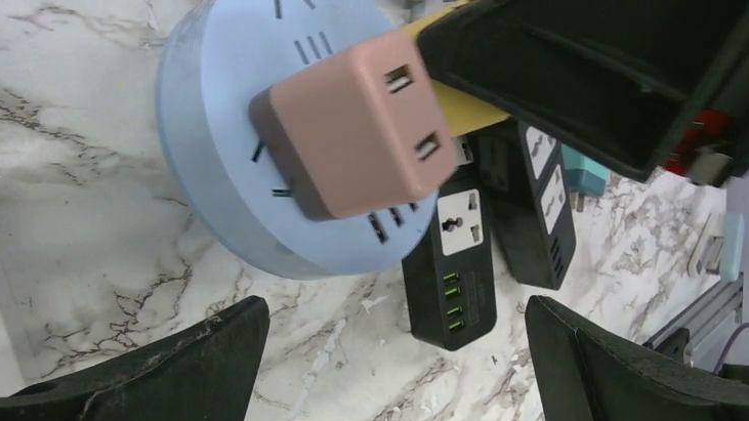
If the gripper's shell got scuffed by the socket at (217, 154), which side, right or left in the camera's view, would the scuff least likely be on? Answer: right
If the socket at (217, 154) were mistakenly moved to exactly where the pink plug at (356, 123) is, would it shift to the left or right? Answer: right
